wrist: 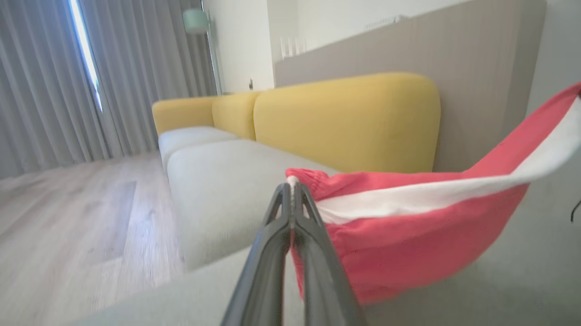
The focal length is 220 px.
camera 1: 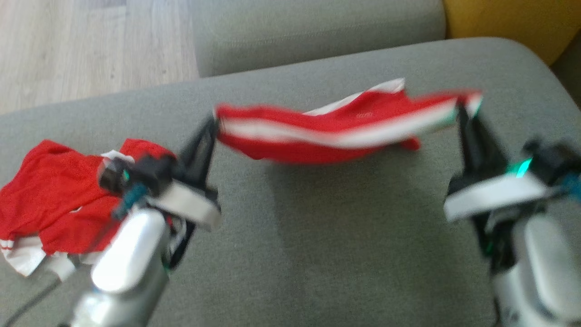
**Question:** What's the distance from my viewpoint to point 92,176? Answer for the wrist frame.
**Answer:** Approx. 2.14 m.

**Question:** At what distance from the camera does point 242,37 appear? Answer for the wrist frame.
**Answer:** Approx. 2.17 m.

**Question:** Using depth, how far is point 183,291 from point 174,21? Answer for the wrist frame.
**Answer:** Approx. 3.69 m.

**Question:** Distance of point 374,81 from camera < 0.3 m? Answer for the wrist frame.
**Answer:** No.

